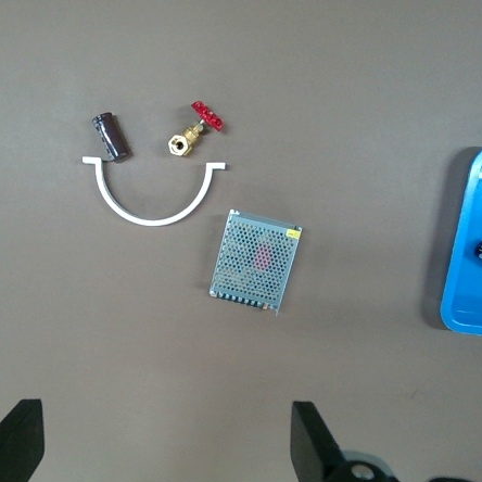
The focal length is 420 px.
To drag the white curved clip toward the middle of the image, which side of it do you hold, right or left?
Right
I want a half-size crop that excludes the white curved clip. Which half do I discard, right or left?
Left
